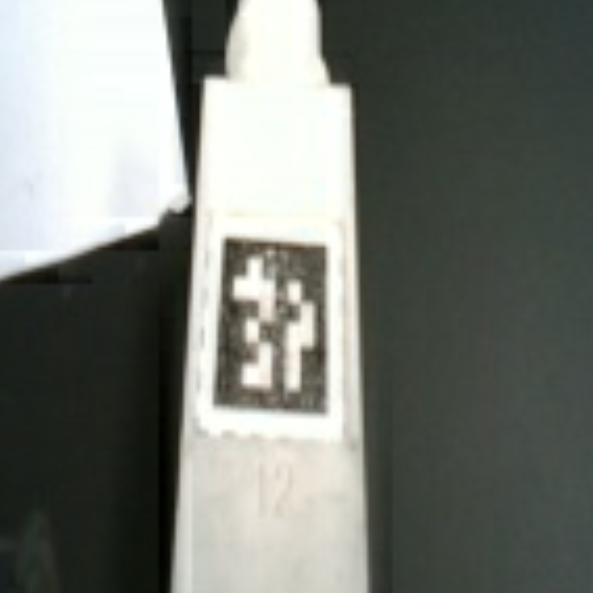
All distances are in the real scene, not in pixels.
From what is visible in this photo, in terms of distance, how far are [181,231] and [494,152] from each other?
81 millimetres

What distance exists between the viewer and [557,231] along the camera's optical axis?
0.536 ft

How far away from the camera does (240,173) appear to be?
0.127 m

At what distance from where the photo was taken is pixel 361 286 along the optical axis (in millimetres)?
156

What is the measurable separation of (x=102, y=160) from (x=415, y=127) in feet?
0.262

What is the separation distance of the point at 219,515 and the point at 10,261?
0.076 meters

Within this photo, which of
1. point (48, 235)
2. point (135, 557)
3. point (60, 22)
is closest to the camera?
point (135, 557)

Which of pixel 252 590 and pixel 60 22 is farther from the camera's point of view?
pixel 60 22

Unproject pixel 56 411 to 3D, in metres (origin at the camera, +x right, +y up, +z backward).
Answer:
(-0.051, -0.014, -0.143)

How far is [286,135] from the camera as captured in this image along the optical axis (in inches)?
5.13

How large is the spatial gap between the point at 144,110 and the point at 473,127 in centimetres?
8.6

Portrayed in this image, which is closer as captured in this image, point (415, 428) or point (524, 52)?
point (415, 428)

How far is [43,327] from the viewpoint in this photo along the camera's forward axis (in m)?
0.149

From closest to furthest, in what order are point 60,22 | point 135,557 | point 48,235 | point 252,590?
point 252,590
point 135,557
point 48,235
point 60,22

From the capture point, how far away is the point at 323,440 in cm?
11.1

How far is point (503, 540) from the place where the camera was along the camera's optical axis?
139 millimetres

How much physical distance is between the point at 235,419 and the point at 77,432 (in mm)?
47

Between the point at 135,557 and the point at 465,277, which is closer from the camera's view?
the point at 135,557

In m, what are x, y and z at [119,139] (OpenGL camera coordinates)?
(-0.045, 0.022, -0.166)

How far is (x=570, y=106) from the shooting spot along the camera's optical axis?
6.93 inches

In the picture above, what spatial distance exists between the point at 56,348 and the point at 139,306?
19 mm

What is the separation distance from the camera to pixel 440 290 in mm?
157

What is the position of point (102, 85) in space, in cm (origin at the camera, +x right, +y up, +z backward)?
(-5.0, 3.1, -17.1)
